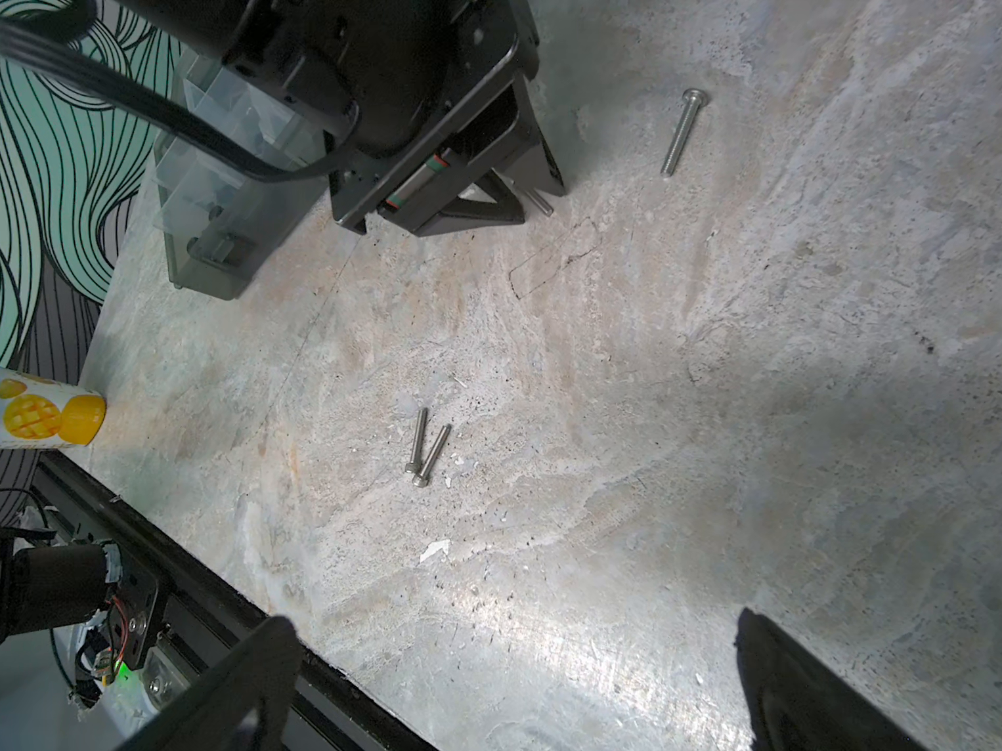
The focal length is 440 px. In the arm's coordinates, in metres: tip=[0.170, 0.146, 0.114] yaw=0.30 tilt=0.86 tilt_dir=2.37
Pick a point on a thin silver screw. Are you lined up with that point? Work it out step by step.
Thin silver screw: at (413, 466)
Where the gripper would land, going straight down: (633, 581)
Gap right in the image: about -0.121 m
Gap up in the image: about 0.051 m
Image right, in the arm's axes = (cos(yaw), sin(yaw)) = (cos(0.30), sin(0.30)) = (0.955, 0.296)
Image up, in the arm's axes = (-sin(yaw), cos(yaw)) = (-0.296, 0.955)
Move = gap right * image right + gap up * image up = -0.121 * (0.955, 0.296) + 0.051 * (-0.296, 0.955) = (-0.131, 0.013) m
New position = tip + move = (0.170, 0.146) + (-0.131, 0.013) = (0.039, 0.159) m
Length of the move = sqrt((-0.131)^2 + 0.013^2) = 0.132 m
Lined up (within 0.02 m)? 0.132 >= 0.02, so no
